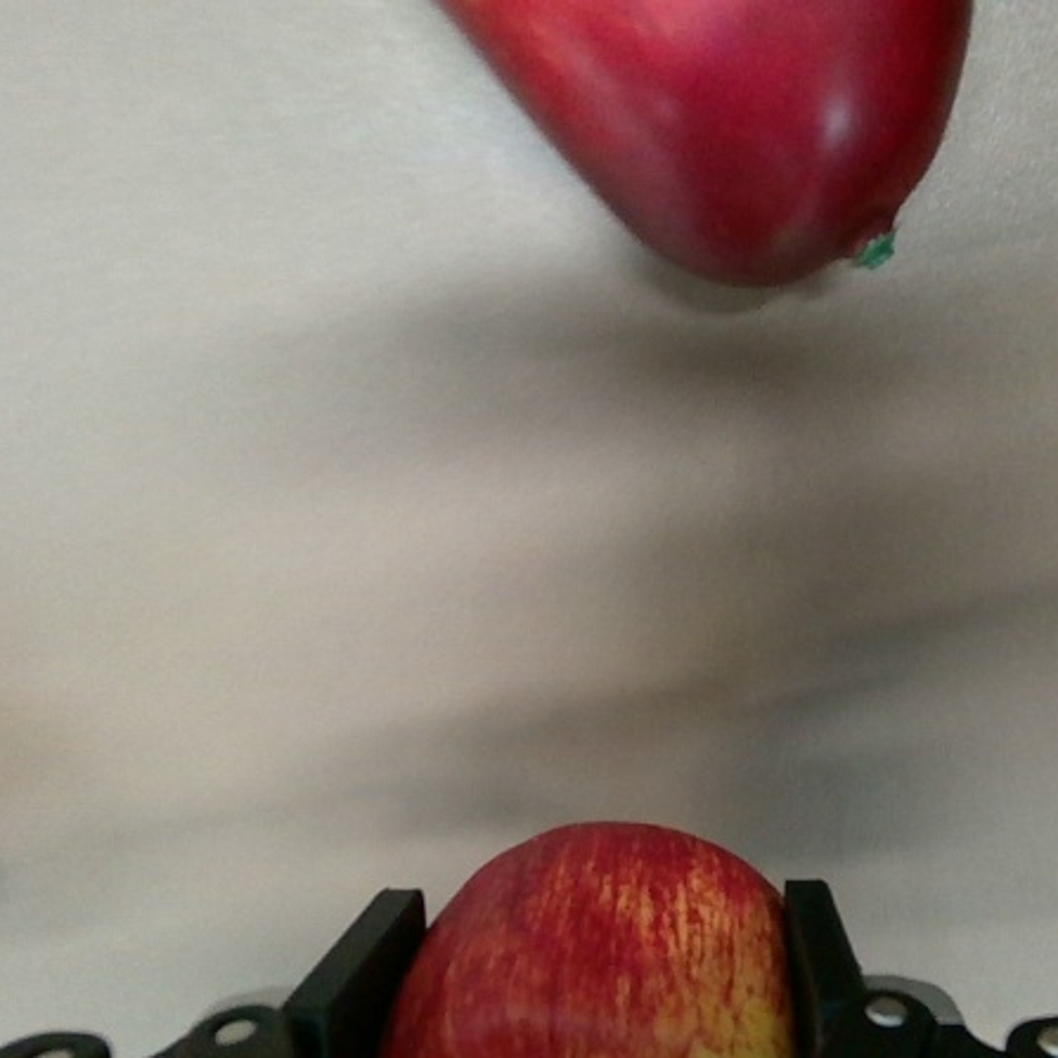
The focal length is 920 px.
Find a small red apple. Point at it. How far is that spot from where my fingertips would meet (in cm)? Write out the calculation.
Where the fingertips would meet: at (603, 925), depth ≈ 16.4 cm
Small red apple: at (597, 988), depth ≈ 12.1 cm
Forward = object depth - fingertip depth = 12.1 - 16.4 = -4.3 cm
Right of the fingertips ≈ 0.2 cm
Down from the fingertips ≈ -0.8 cm
Straight-line distance = sqrt(forward^2 + right^2 + down^2) = sqrt((-4.3)^2 + 0.2^2 + (-0.8)^2) = 4.4 cm
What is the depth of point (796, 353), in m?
0.162
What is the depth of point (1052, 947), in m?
0.217
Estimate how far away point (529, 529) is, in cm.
17.7
